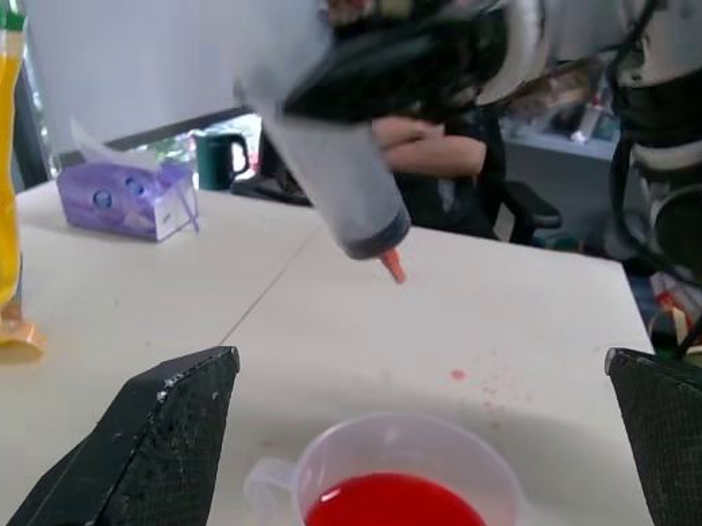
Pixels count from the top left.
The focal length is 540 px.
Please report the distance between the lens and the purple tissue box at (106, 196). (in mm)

About 590 mm.

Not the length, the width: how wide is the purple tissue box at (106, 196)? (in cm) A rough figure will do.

About 7 cm.

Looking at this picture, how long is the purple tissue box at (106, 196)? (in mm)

About 148 mm.

